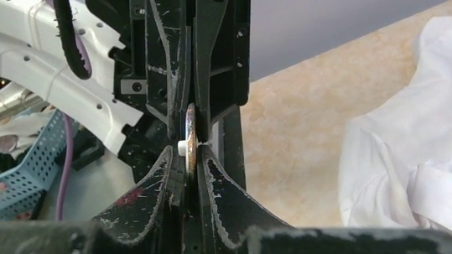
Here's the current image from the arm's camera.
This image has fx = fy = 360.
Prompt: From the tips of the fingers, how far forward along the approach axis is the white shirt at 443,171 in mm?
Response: 78

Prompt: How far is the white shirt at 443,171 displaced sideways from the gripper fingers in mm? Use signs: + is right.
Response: 221

